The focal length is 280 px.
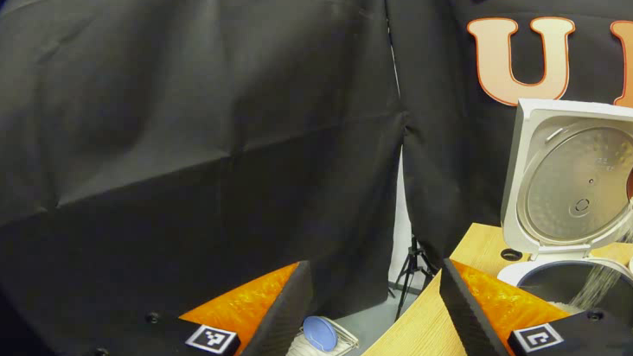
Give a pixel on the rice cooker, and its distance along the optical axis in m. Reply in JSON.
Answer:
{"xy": [580, 203], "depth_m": 0.248}

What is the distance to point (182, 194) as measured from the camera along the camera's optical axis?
470mm

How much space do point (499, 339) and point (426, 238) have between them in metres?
1.174

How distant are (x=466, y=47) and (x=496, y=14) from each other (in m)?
0.181

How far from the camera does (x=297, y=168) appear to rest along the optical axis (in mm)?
677

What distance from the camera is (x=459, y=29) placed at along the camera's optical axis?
72.3cm

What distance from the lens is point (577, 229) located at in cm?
26.6

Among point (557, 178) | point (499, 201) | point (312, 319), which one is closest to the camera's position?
point (557, 178)

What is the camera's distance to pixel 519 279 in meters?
0.281

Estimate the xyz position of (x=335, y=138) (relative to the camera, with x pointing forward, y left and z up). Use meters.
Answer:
(0.759, -0.050, 0.124)

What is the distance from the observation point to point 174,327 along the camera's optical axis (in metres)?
0.074

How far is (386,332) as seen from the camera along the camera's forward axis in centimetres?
41.5

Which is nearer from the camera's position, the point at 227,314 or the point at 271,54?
the point at 227,314

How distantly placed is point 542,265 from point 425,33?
35.87 inches

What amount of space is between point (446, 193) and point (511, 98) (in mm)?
489

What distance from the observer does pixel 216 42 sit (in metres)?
0.457

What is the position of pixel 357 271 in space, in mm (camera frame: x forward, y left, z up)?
(1078, -154, -444)

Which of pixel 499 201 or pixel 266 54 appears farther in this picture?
pixel 499 201
